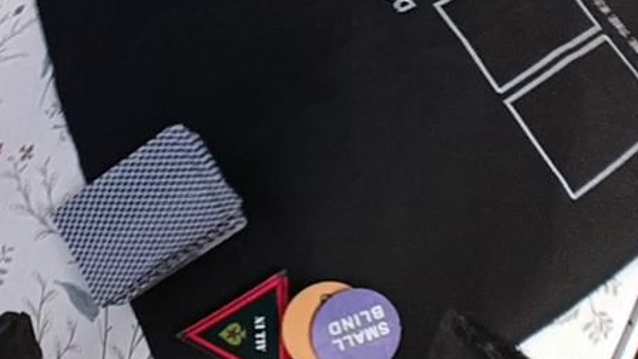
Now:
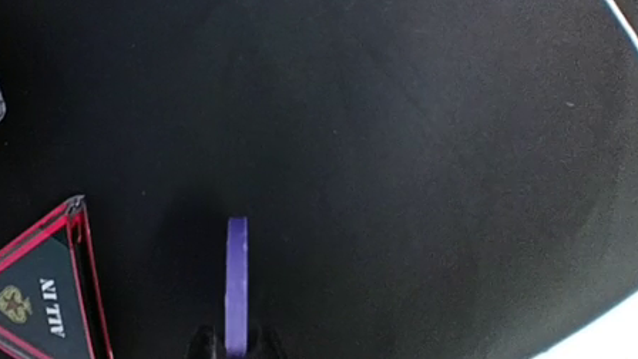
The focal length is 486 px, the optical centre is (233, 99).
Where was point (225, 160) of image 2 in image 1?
[359, 246]
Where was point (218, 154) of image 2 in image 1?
[356, 243]
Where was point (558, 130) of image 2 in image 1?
[520, 228]
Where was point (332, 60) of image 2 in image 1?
[411, 198]
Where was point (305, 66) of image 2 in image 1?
[398, 201]
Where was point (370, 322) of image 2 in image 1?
[431, 328]
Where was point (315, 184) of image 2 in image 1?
[402, 257]
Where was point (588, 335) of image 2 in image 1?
[555, 346]
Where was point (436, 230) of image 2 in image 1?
[461, 278]
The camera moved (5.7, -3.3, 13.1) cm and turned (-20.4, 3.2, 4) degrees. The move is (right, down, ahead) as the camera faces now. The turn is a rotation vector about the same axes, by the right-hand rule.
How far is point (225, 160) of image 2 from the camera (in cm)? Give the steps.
Same point in image 1: (359, 246)
Lens distortion: too large to triangulate
Depth by eye: about 12.6 cm
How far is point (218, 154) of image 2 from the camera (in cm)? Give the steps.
Same point in image 1: (356, 243)
Lens distortion: too large to triangulate
Depth by eye: about 12.7 cm
